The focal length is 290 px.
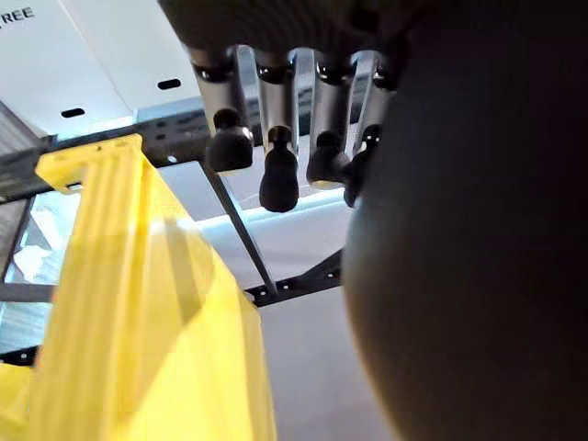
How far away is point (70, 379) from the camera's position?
3.78 inches

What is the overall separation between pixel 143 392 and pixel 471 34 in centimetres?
14.1

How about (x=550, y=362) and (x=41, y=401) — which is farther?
(x=41, y=401)

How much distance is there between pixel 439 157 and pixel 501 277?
26 mm

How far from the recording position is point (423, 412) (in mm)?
68

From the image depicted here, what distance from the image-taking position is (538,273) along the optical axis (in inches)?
1.77

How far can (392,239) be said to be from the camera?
69 mm

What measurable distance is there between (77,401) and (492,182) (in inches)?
5.05

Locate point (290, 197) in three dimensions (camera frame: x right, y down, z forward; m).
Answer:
(-0.004, -0.017, 0.123)

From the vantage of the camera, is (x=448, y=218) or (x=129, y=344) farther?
(x=129, y=344)

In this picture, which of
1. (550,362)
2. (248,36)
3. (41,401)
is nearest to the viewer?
(550,362)

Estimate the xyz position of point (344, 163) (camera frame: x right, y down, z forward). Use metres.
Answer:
(0.018, -0.030, 0.116)

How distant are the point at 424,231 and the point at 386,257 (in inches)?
0.53

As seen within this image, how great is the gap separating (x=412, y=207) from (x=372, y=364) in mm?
45

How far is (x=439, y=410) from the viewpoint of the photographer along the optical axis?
64 mm

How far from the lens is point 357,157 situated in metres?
0.114

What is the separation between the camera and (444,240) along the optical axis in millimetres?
57

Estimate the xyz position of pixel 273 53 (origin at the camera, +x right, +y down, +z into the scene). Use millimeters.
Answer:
(-7, -49, 77)

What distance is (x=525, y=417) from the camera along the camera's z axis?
50mm

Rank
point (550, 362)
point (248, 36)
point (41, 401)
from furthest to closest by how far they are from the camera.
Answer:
point (41, 401) → point (248, 36) → point (550, 362)

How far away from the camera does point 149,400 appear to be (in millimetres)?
111

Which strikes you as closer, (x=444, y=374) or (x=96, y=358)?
(x=444, y=374)

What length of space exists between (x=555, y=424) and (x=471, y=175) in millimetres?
43
